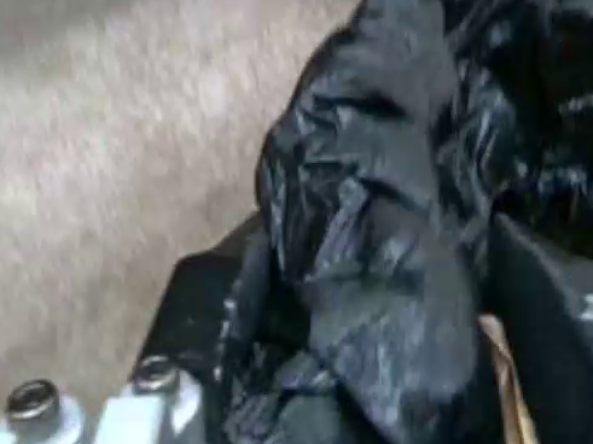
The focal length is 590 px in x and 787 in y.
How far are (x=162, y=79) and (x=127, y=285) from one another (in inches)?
6.06

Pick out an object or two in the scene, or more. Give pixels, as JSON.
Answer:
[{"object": "bag", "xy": [388, 308]}]

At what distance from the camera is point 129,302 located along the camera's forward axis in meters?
0.40

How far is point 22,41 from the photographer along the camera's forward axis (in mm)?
480

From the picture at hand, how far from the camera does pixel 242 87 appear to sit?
0.53m

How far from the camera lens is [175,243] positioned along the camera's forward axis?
435 millimetres

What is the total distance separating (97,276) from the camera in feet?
1.33

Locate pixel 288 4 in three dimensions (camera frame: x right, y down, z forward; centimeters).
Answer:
(-0.7, -16.2, 59.5)

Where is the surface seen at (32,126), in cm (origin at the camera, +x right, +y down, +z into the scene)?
(-19.2, -5.2, 44.6)

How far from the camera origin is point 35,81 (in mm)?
465

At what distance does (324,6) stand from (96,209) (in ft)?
0.97

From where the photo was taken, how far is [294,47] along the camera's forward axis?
0.57 metres

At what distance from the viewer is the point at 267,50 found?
0.56 m
